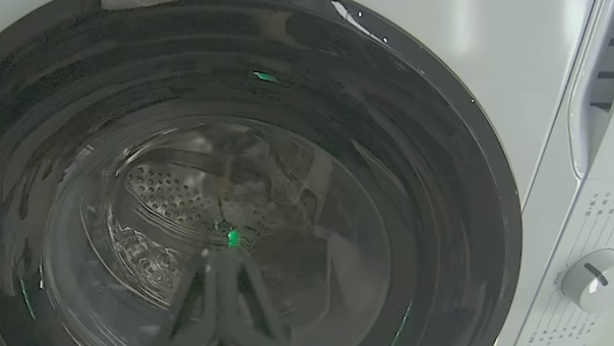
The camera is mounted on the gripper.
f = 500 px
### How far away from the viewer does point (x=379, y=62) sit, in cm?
~34.9 cm.

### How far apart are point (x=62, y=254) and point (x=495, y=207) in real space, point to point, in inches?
~14.9 in.

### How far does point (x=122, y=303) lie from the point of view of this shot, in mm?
~507 mm.

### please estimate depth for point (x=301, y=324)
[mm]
~513 mm.

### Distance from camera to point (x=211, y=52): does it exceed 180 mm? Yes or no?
Yes.

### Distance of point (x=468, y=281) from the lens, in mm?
~425 mm.

